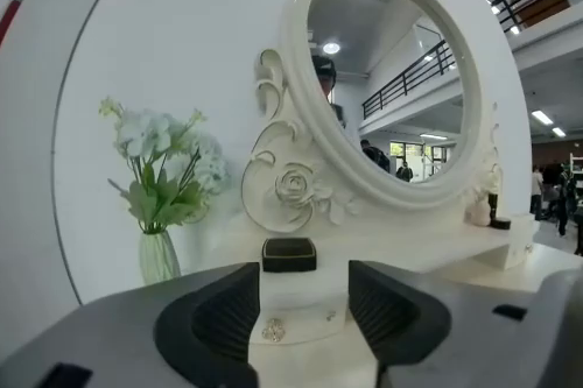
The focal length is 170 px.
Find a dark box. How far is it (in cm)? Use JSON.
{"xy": [289, 254], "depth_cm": 19.7}
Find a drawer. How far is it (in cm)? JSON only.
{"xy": [309, 316], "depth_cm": 16.4}
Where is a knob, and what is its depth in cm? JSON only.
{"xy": [272, 331], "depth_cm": 15.3}
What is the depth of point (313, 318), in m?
0.17
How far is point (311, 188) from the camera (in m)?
0.28
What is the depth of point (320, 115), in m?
0.27
